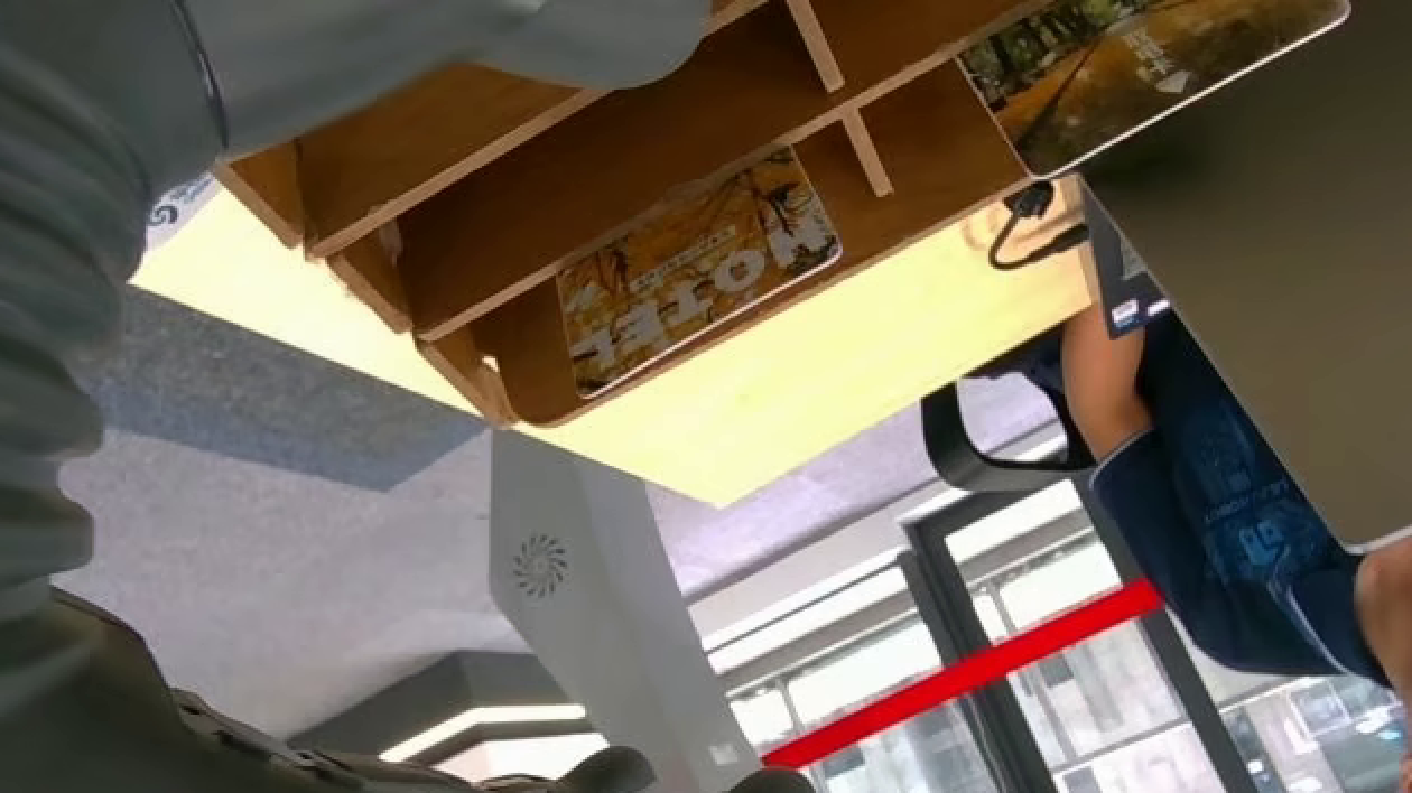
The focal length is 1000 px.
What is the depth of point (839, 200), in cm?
21.7
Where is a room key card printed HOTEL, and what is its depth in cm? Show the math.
Location: (736, 240)
Edges: (567, 335), (815, 195)
Apparent size = sqrt((815 - 567)^2 + (335 - 195)^2) = 285 px
True size ≈ 5.4 cm
Distance = focal length * true size / apparent size = 1000 * 5.4 / 285 = 18.9 cm
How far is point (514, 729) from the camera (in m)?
3.501
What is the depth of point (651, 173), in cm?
20.1
